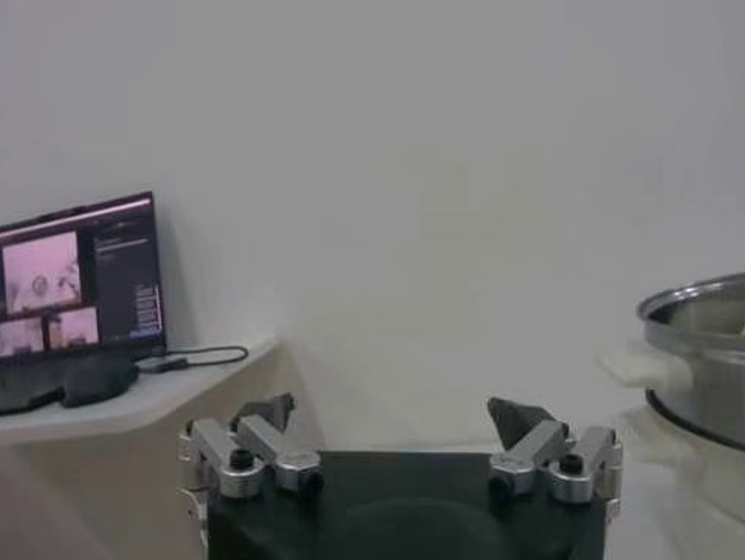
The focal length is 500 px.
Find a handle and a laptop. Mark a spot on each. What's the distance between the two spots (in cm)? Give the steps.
Handle: at (639, 365), depth ~ 36.2 cm
Laptop: at (69, 264), depth ~ 82.5 cm
Difference across the image ~ 70.5 cm
Depth difference = 82.5 - 36.2 = 46.3 cm
Total distance = sqrt(difference across the image**2 + depth difference**2) = sqrt(70.5**2 + 46.3**2) = 84.3 cm
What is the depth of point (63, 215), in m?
0.832
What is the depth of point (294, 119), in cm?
76.4
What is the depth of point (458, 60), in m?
0.703
